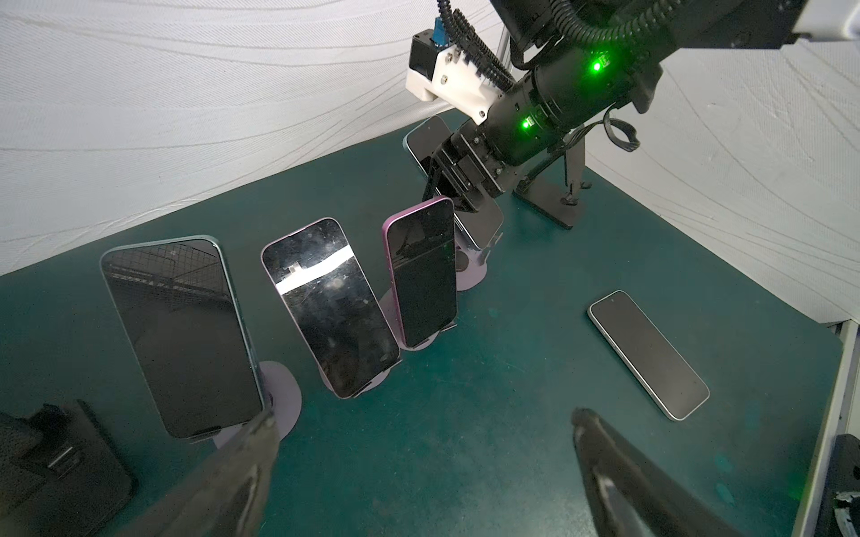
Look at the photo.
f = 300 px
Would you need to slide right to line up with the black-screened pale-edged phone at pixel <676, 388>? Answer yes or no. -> yes
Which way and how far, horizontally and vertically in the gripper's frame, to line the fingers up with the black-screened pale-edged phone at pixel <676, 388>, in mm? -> right: 305 mm; down: 203 mm
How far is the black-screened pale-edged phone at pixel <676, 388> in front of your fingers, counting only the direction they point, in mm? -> around 191 mm
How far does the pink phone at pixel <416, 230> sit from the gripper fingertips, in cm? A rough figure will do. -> around 18 cm
